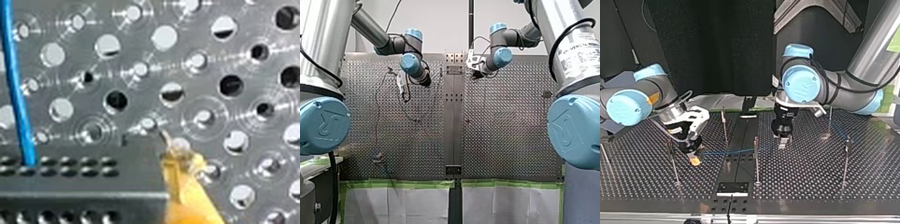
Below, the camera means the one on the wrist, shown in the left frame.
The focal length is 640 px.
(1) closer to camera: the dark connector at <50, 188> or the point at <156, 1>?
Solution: dark connector at <50, 188>
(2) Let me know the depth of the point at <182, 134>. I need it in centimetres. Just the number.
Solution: 23.7
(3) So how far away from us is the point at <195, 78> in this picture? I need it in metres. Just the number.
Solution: 0.233
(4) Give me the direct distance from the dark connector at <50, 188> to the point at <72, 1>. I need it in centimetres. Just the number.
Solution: 12.7
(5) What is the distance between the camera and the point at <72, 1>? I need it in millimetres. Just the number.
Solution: 228
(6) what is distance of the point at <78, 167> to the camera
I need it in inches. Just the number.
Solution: 4.7
